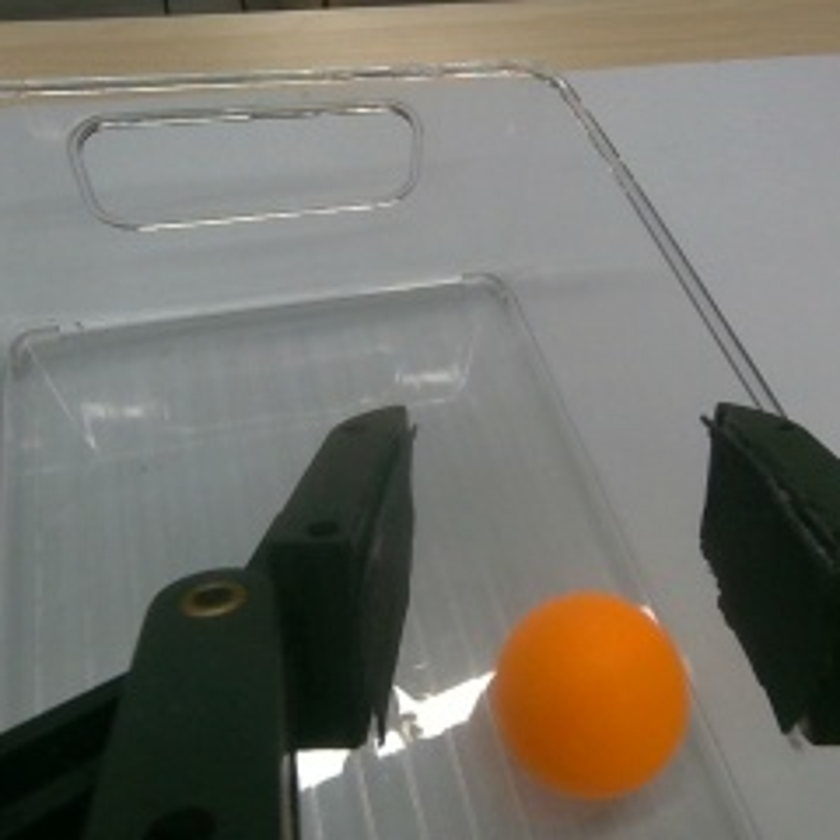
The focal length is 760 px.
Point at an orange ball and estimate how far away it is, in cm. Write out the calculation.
Position in the image: (593, 677)
Endpoints: (519, 624), (660, 765)
Apparent size = sqrt((660 - 519)^2 + (765 - 624)^2) = 199 px
Physical size: about 3.9 cm
Distance = focal length * physical size / apparent size = 760 * 3.9 / 199 = 14.9 cm
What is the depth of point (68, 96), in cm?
17.3
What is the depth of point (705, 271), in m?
0.280
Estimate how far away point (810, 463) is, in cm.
7.4
